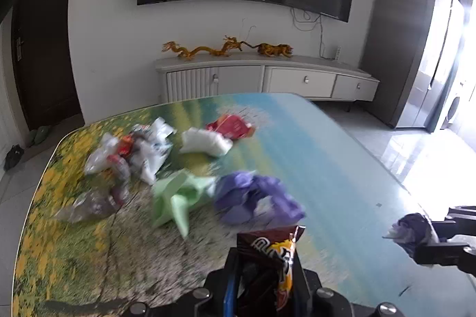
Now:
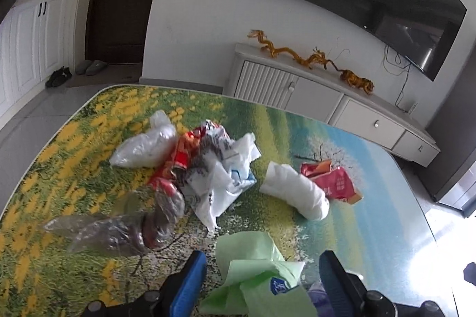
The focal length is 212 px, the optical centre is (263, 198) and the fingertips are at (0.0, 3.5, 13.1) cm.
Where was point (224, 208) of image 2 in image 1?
[157, 168]
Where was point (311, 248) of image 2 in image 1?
[223, 172]
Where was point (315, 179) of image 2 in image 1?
[217, 130]
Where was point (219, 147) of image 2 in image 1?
[141, 134]
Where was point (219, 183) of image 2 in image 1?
[146, 152]
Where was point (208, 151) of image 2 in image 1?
[137, 139]
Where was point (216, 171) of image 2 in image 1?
[142, 147]
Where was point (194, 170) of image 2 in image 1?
[133, 154]
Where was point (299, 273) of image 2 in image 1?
[205, 184]
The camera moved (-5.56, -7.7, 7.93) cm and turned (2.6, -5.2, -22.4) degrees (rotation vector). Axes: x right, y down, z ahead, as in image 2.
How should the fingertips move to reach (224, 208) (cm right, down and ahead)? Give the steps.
In image 1: (157, 168)
Lens distortion: too large to triangulate
Depth ≈ 16.6 cm
Right of the camera = (x − centre x) × depth / focal length = (224 − 263) × 16.6 / 212 = -3.1 cm
Down from the camera = (y − centre y) × depth / focal length = (208 − 198) × 16.6 / 212 = 0.8 cm
Offset = (right, down, depth) − fingertips = (-3.1, 0.8, 16.6) − (0.0, 3.5, 13.1) = (-3.1, -2.7, 3.5) cm
Is that point where the fingertips would close? no
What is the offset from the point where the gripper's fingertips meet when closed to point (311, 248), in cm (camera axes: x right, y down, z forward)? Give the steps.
In image 1: (223, 172)
Lens distortion: small
With the camera's turn undone = (223, 172) rotated by (-2.6, 5.2, 22.4) degrees = (253, 172)
Disparity in y = 172 − 248 = -76 px
Pixels from centre = 172 − 198 = -26 px
Depth = (focal length × move down − pixels from centre × move ahead) / disparity = (212 × (-7.7) − (-26) × 7.93) / (-76) = (-1632.4 − (-206.18)) / (-76) = -1426.22 / (-76) = 18.8 cm
Right of the camera ≈ 4.4 cm
Down from the camera ≈ 4.6 cm
Offset = (right, down, depth) − fingertips = (4.4, 4.6, 18.8) − (0.0, 3.5, 13.1) = (4.4, 1.1, 5.7) cm
Is that point where the fingertips would close? no
